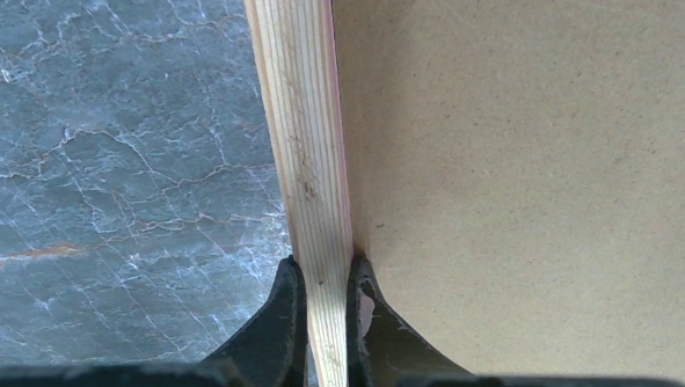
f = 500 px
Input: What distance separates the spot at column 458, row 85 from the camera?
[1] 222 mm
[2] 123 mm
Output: 2
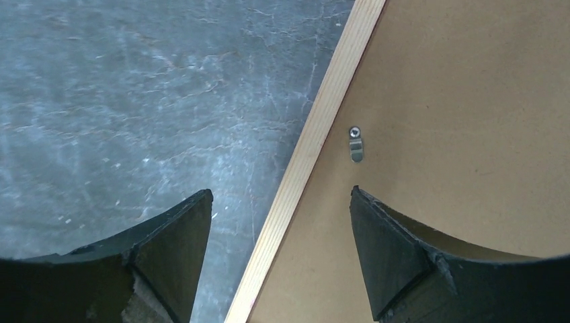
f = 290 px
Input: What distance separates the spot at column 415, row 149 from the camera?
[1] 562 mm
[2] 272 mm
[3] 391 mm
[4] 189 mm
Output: 4
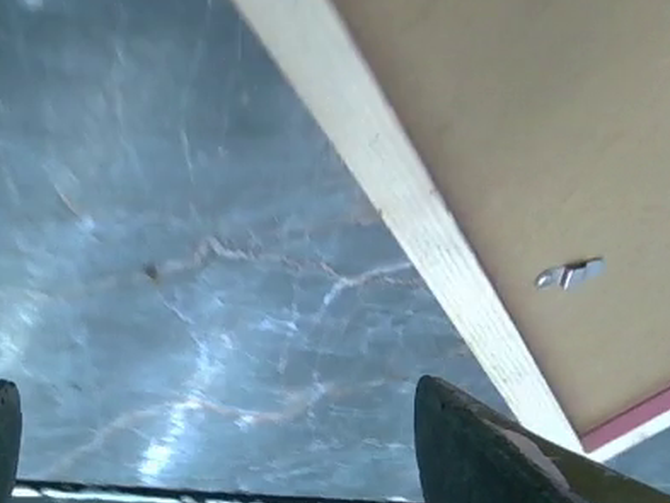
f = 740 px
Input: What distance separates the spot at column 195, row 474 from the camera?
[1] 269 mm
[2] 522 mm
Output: 1
